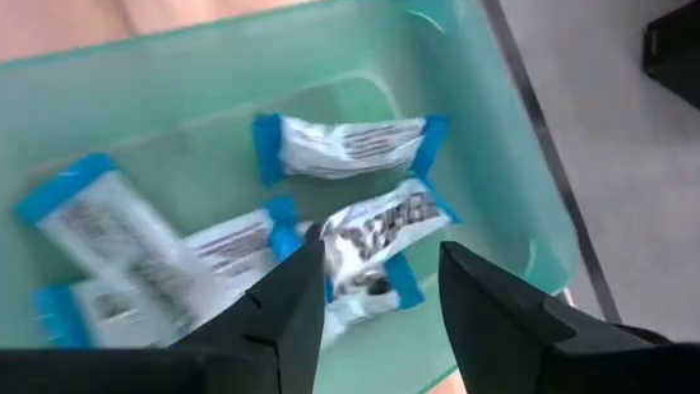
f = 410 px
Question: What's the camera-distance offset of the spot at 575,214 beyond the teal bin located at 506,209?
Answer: 130.8 centimeters

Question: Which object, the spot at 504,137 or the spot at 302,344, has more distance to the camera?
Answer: the spot at 504,137

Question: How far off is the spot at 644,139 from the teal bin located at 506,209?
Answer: 195.8 centimeters

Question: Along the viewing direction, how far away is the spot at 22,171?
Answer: 15.0 centimeters

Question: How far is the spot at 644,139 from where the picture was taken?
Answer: 172.4 centimeters

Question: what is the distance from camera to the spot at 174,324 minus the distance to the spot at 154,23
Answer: -4.6 centimeters

